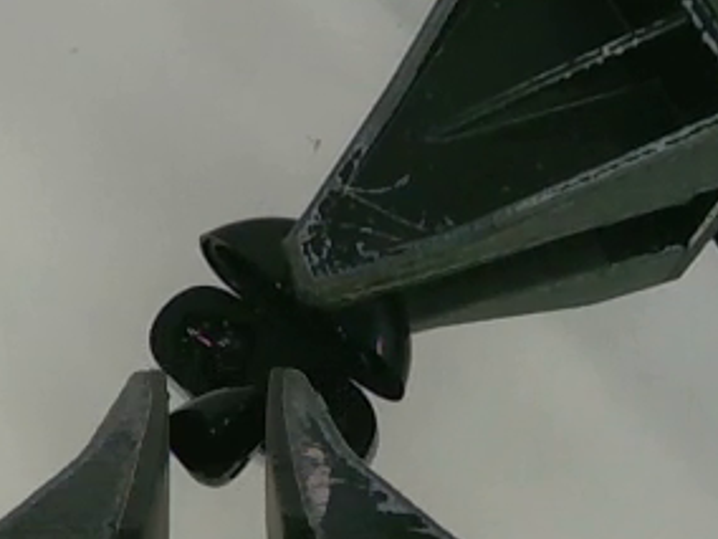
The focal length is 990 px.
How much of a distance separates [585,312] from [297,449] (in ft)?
0.91

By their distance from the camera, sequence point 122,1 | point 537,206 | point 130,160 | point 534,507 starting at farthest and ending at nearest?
point 122,1, point 130,160, point 534,507, point 537,206

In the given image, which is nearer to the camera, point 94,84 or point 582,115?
point 582,115

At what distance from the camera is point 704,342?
1.220 ft

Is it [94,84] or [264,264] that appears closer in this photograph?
[264,264]

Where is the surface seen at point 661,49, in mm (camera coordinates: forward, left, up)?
(176, -51, 38)

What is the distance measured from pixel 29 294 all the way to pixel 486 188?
22.3 cm

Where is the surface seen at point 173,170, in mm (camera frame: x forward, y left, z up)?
(376, 72, 38)

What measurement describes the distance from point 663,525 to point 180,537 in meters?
0.16

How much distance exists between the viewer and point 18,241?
1.163 feet

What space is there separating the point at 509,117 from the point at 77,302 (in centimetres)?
21.5

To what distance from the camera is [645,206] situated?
0.18m

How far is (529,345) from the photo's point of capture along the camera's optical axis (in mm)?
362

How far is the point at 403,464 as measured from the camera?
1.105 ft

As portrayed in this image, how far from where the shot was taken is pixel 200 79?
0.40m

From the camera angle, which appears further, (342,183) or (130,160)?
(130,160)

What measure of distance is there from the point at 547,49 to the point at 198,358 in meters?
0.09

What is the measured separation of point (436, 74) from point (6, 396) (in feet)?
0.70

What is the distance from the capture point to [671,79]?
178mm

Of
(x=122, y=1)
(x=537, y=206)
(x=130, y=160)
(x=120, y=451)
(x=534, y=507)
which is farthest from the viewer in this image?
(x=122, y=1)

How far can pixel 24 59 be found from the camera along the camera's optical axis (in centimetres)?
39.0

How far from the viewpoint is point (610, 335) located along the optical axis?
0.37 m

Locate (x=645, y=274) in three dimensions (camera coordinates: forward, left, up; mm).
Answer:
(208, -57, -1)
